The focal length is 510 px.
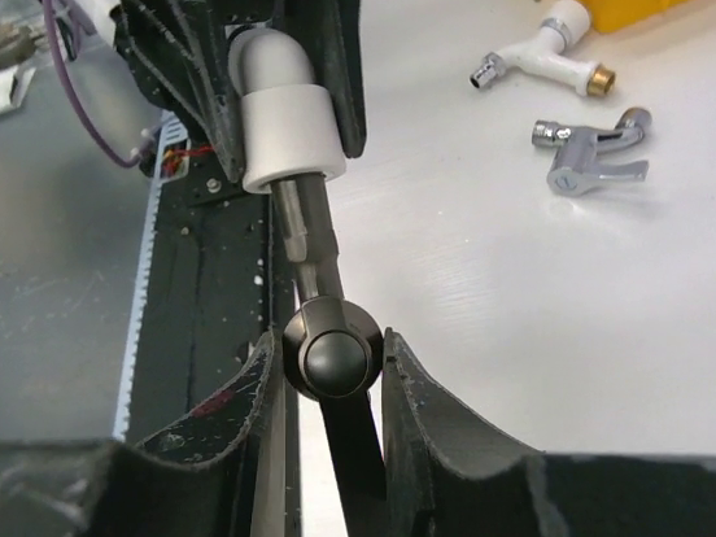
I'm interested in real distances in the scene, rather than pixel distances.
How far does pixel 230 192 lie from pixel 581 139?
0.308 metres

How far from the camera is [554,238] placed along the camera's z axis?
1.221 feet

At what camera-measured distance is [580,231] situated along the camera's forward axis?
369 millimetres

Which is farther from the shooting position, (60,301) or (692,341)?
(60,301)

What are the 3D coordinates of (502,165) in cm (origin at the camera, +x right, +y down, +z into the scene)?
(11.8, -8.4, 41.8)

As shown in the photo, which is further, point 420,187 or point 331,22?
point 420,187

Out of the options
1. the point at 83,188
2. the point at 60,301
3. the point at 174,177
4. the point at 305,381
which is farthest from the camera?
the point at 83,188

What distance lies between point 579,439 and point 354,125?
23.7 centimetres

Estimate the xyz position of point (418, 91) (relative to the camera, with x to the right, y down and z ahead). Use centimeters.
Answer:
(5.8, -16.9, 48.9)

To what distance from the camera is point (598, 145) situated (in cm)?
38.4

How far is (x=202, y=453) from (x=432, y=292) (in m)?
0.321

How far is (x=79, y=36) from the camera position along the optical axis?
0.727 meters

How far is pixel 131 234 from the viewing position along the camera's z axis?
0.504m

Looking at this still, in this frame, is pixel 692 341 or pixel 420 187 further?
pixel 420 187

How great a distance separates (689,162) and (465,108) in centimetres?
18.4

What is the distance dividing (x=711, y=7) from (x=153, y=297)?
545mm

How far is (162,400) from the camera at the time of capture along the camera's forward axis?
39.5 cm

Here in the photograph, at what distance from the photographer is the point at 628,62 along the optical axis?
433mm

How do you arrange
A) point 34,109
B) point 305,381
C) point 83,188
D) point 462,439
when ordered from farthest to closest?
point 34,109 → point 83,188 → point 305,381 → point 462,439

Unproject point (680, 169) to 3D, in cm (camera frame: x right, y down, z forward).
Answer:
(23.5, -7.2, 37.0)

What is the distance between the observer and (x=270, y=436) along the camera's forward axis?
0.083 m

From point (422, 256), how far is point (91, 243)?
0.344 meters

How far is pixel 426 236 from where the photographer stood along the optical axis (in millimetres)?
406
